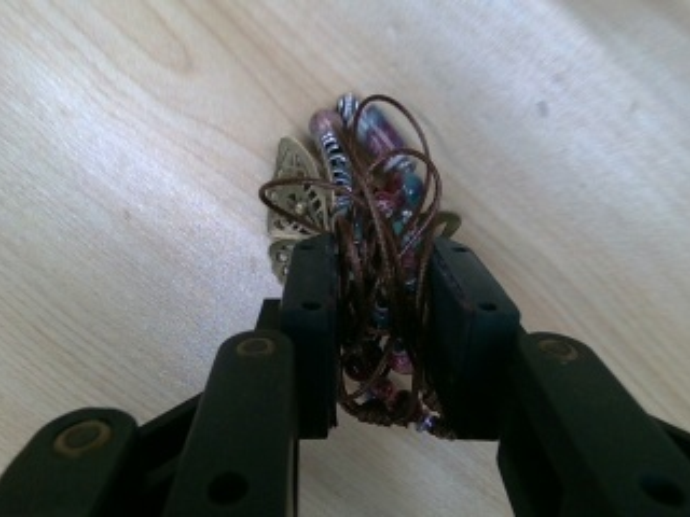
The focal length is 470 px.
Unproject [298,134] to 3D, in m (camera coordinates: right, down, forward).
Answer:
(-0.012, -0.031, 0.119)

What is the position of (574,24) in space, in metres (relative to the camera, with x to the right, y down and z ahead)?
(0.056, -0.057, 0.114)

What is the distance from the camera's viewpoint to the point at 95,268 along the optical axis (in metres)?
0.125

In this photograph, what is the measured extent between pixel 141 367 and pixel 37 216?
0.049 metres

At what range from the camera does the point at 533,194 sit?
0.121 meters

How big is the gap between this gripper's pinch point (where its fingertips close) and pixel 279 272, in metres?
0.028

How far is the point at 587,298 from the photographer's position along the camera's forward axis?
12.6 centimetres

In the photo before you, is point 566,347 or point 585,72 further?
point 585,72

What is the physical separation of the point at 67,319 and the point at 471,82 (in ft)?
0.406

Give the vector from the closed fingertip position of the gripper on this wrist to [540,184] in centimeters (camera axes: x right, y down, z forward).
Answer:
(4.3, -2.6, 0.8)

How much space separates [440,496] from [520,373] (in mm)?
86

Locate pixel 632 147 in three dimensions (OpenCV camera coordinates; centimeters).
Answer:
(7.3, -2.8, 11.9)

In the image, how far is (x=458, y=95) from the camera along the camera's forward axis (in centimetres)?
11.7

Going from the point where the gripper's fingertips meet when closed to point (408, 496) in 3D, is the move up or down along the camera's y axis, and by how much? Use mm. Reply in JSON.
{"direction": "down", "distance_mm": 64}

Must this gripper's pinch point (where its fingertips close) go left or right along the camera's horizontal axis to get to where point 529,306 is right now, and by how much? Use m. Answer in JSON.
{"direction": "right", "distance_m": 0.042}

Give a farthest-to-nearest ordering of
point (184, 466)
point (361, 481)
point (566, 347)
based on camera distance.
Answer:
point (361, 481)
point (566, 347)
point (184, 466)

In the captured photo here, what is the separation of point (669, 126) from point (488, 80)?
4.8 centimetres

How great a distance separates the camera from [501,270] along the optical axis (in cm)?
12.5

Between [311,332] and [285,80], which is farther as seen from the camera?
[285,80]

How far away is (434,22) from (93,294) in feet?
0.371

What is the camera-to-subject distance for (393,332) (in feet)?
0.320

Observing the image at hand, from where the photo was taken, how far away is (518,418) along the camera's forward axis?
0.071 meters

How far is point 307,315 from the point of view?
7.6cm

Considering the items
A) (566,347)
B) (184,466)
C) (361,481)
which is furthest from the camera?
(361,481)

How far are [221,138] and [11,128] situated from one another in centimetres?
5.4

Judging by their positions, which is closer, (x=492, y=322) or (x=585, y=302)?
(x=492, y=322)

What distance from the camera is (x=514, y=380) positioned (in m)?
0.072
